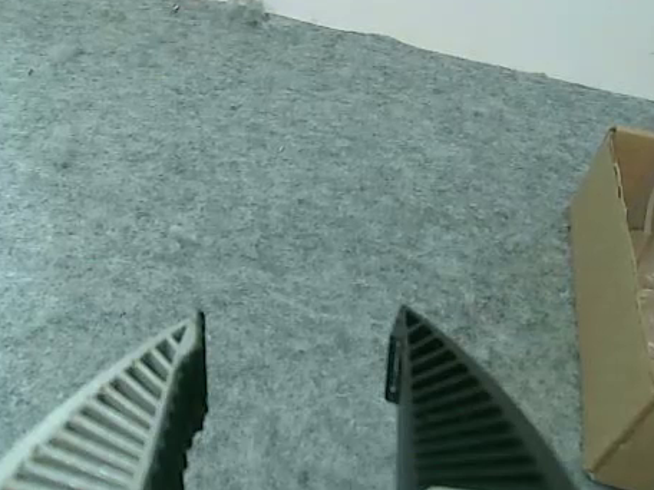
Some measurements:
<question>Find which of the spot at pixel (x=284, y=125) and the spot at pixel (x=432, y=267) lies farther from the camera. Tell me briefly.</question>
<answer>I think the spot at pixel (x=284, y=125).</answer>
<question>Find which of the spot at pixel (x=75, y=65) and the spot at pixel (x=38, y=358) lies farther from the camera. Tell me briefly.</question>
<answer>I think the spot at pixel (x=75, y=65).</answer>
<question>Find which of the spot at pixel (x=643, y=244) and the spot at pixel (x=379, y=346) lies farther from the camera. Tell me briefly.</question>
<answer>I think the spot at pixel (x=643, y=244).</answer>
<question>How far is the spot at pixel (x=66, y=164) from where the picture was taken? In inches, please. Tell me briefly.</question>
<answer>12.9 inches.</answer>
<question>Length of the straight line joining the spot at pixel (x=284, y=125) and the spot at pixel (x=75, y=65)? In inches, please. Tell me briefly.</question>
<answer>approx 5.7 inches</answer>
